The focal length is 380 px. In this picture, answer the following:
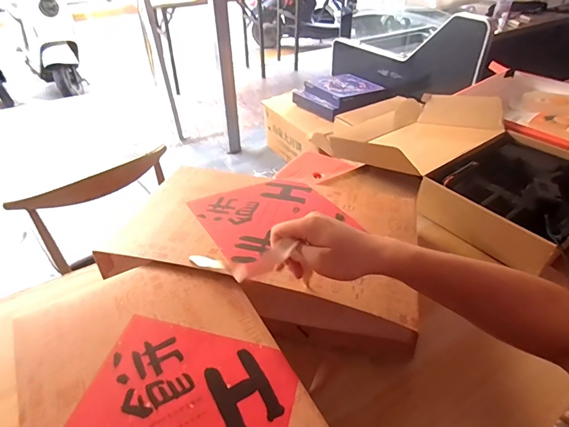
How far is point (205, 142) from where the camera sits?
2.617 meters

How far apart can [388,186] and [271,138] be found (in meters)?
1.601

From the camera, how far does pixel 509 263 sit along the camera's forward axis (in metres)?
0.691

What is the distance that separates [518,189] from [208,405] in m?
0.758

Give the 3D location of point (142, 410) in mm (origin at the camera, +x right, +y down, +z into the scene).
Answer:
(-153, 211, 405)

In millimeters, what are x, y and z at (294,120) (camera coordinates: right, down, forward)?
(56, -527, 2151)

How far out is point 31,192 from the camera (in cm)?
228.5

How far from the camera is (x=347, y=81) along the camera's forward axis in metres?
2.292

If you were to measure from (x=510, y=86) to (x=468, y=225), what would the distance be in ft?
2.682

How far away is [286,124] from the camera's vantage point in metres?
2.188

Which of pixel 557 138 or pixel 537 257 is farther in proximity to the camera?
pixel 557 138

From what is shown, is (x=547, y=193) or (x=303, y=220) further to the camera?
(x=547, y=193)

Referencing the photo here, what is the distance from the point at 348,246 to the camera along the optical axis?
421mm

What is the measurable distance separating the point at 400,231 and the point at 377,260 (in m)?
0.258

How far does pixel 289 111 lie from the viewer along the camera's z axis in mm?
2197

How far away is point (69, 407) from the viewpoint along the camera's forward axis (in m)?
0.408

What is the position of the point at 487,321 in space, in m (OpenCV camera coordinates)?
(0.223, 0.118, 0.418)

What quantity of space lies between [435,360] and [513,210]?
0.384m

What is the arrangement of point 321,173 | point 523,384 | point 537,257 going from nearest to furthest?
point 523,384 < point 537,257 < point 321,173

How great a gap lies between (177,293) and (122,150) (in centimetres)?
237.3

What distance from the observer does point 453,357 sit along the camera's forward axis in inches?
20.79

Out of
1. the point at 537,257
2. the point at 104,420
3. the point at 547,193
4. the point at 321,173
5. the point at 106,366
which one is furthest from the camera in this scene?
the point at 321,173

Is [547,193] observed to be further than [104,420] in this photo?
Yes
